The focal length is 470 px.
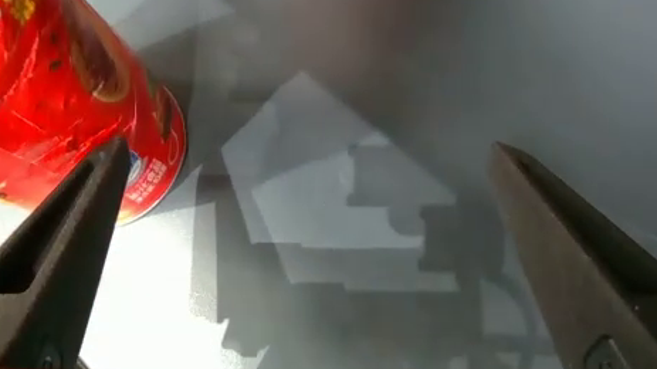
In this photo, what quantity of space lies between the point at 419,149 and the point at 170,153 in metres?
0.103

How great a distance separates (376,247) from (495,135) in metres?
0.072

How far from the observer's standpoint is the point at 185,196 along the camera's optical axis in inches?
7.48

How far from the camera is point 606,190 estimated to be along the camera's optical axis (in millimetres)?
204

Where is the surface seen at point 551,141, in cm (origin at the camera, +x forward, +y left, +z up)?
(20.8, -9.4, 1.9)

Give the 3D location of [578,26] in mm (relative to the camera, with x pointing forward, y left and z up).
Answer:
(223, -113, 73)

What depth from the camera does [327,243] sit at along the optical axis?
0.190 meters

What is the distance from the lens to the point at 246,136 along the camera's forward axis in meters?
0.198

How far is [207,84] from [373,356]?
133 millimetres

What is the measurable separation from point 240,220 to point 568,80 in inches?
6.15

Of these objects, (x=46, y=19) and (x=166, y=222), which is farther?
(x=166, y=222)

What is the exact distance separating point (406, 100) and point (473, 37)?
1.77 inches

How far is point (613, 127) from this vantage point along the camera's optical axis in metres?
0.212

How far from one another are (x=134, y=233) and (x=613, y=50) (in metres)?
0.225

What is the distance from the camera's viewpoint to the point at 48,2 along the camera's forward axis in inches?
3.68

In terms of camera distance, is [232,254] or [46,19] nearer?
[46,19]

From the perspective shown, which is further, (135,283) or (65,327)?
(135,283)

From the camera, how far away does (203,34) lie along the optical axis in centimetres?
21.0

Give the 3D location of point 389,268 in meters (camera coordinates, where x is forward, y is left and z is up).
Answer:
(0.189, -0.023, -0.033)

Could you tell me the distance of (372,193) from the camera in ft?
0.644

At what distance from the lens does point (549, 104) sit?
21.2 cm
